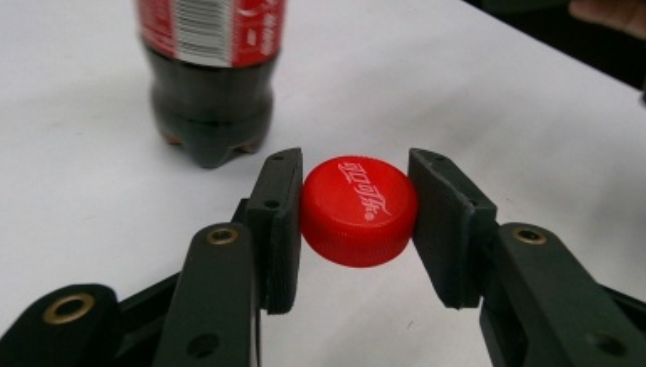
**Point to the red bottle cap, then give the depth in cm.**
column 359, row 211, 9.2 cm

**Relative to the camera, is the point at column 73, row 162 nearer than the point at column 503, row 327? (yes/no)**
No

